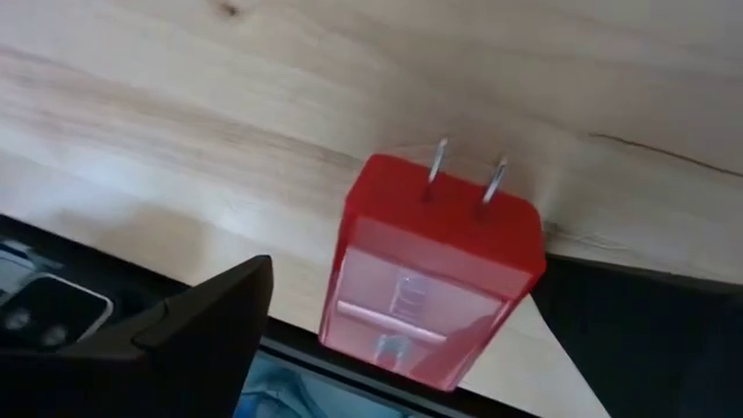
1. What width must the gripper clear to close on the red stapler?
43 millimetres.
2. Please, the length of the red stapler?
63 millimetres.
